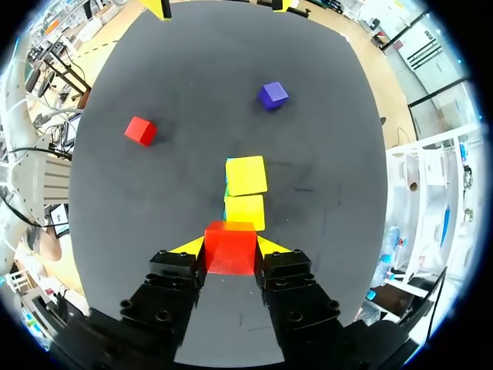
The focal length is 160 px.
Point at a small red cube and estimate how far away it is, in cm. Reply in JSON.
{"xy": [141, 130], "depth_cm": 18.0}
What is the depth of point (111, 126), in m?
0.202
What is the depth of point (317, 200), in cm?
23.2
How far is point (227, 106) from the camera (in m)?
0.226
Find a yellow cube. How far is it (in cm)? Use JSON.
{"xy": [245, 173], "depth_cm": 13.1}
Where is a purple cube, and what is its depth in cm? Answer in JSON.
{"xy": [273, 95], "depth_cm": 20.5}
